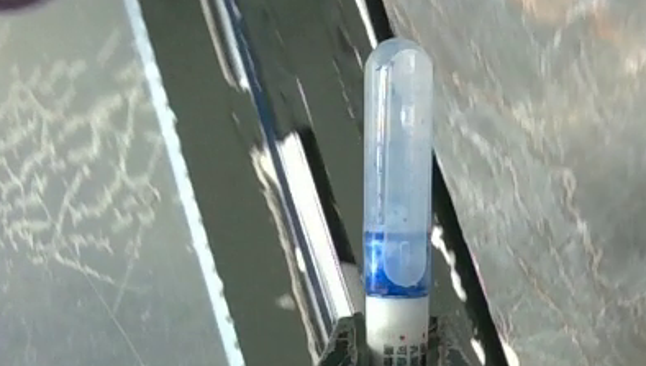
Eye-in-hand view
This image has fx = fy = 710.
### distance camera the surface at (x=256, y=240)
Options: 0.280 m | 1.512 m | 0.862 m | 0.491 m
0.280 m

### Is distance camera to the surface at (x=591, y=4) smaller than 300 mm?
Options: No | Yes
Yes

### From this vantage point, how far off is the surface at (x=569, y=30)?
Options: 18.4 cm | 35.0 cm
18.4 cm

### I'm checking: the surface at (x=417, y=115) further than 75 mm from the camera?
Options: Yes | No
Yes

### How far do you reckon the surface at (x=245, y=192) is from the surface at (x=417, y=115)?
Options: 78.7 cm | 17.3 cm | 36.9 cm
17.3 cm

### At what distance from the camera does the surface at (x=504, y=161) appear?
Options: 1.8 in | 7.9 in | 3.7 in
7.9 in

